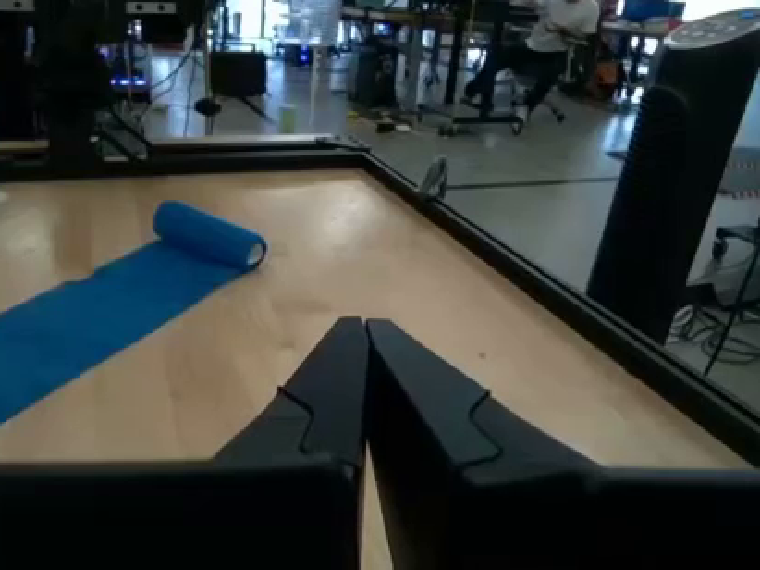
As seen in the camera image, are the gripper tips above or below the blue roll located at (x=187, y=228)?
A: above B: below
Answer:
B
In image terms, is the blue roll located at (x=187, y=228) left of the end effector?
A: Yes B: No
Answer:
A
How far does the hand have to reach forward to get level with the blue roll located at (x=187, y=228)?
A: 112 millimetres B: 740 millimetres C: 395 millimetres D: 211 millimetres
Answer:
C
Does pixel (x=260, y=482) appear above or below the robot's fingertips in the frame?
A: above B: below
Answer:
B
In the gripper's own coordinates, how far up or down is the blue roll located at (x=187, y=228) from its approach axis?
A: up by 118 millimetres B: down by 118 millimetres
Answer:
B
